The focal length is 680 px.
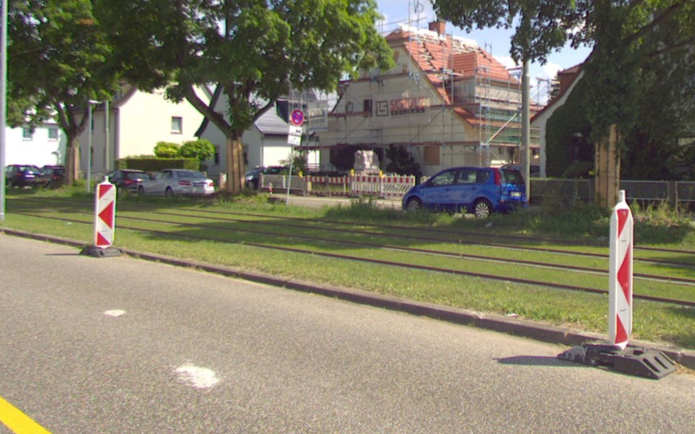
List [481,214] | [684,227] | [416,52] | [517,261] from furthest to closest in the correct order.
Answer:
[416,52] → [481,214] → [684,227] → [517,261]

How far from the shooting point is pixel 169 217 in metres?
22.2

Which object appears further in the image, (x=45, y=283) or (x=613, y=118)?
(x=613, y=118)

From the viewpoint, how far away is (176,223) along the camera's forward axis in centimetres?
2010

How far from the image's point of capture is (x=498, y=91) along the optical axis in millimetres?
38654

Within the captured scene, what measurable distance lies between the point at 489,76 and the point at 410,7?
22.1 ft

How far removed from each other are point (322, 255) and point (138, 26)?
60.2 feet

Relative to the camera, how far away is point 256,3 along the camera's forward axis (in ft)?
81.0

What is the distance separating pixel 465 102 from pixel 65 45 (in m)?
21.7

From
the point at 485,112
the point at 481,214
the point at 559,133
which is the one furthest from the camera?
the point at 485,112

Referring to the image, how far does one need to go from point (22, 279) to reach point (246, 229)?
8246mm

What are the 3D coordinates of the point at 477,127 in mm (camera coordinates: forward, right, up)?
(36094, 7054, 4685)

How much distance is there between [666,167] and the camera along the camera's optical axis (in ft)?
77.2

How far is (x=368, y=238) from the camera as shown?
1481 centimetres

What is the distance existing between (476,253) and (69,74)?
3156cm

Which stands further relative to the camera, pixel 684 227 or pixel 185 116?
pixel 185 116

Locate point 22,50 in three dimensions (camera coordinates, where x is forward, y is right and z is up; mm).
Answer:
(41169, -18301, 9319)

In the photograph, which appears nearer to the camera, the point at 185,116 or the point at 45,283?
the point at 45,283

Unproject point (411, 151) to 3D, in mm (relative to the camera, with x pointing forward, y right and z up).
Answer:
(39379, 3765, 3700)

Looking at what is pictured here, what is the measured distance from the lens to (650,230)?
13818 mm

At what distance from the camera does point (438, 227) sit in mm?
16948

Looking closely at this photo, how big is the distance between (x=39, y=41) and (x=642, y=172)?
33671mm

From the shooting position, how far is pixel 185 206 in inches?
1080
